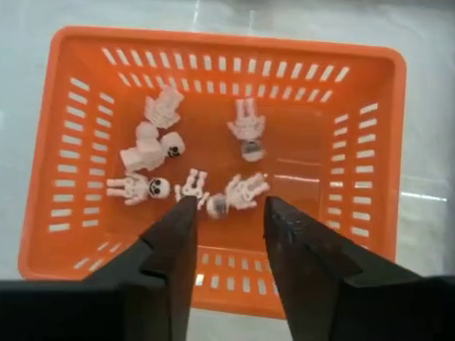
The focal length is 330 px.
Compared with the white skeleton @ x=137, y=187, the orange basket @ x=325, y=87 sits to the right in the photo.
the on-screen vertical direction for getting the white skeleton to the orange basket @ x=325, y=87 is up
